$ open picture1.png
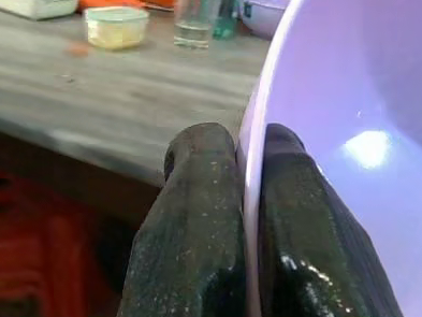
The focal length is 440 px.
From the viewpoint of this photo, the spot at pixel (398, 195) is 13.7 cm away.
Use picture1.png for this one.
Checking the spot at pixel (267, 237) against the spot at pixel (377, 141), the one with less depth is the spot at pixel (267, 237).
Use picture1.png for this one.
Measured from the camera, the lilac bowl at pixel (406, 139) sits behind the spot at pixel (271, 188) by 7.0 cm.
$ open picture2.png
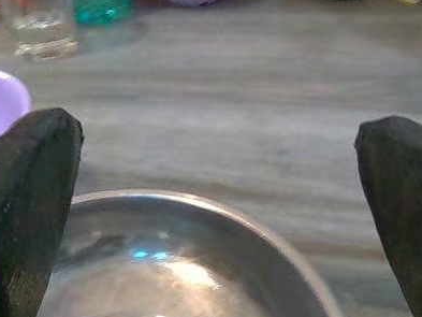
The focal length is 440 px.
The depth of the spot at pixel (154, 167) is 25.4 cm.
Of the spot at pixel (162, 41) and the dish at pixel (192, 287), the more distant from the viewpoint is the spot at pixel (162, 41).
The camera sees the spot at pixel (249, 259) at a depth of 16.6 cm.
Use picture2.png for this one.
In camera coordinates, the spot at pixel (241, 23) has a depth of 44.9 cm.
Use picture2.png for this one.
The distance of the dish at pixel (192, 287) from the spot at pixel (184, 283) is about 0.4 cm.
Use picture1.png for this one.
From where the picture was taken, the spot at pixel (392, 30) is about 12.1 cm away.
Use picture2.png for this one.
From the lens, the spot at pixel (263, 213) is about 22.1 cm away.
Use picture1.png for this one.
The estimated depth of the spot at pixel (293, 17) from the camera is 8.2 cm.
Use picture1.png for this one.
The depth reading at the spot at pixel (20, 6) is 66.7 cm.
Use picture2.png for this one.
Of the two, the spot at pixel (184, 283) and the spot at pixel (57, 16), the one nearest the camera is the spot at pixel (184, 283).
